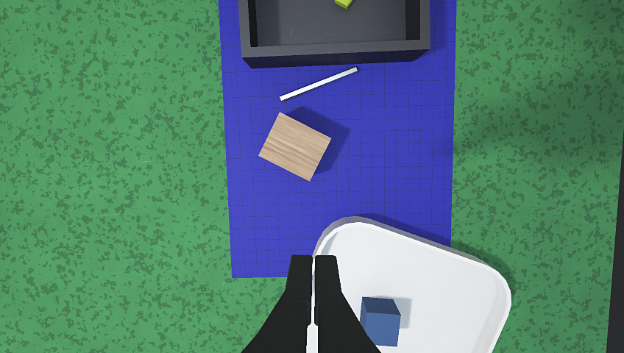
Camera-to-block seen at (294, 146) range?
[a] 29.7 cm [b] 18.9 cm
[a] 29.7 cm

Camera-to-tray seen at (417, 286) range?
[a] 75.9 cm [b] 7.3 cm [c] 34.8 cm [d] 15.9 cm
[c] 34.8 cm

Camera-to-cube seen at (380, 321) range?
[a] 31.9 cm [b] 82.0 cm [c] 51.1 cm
[a] 31.9 cm

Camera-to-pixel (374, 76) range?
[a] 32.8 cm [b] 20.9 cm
[a] 32.8 cm

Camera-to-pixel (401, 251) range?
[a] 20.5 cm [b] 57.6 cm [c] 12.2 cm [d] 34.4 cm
[d] 34.4 cm

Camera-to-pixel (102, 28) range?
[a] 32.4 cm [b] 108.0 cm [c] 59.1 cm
[a] 32.4 cm

